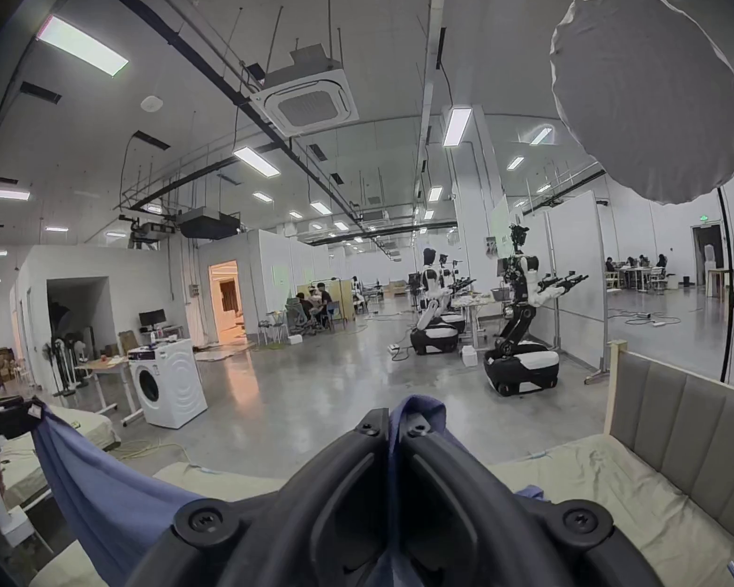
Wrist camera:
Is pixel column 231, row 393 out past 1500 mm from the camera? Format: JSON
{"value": true}

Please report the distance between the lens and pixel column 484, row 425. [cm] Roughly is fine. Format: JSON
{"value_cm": 174}

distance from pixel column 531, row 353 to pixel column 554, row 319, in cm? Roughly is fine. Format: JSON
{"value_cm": 109}

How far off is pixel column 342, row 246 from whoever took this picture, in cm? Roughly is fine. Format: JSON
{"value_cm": 794}

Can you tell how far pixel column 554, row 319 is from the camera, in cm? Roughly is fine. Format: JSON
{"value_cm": 277}

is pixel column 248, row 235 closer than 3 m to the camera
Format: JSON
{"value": false}

